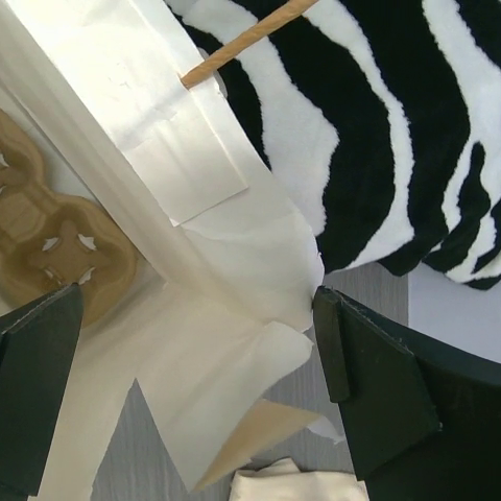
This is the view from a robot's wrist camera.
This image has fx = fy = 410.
What's the lateral misalignment of the black-and-white zebra-striped plush cloth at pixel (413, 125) relative to the jaws (cm)? A rough figure will do. Answer in JSON. Count right as positive.
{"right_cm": 16}

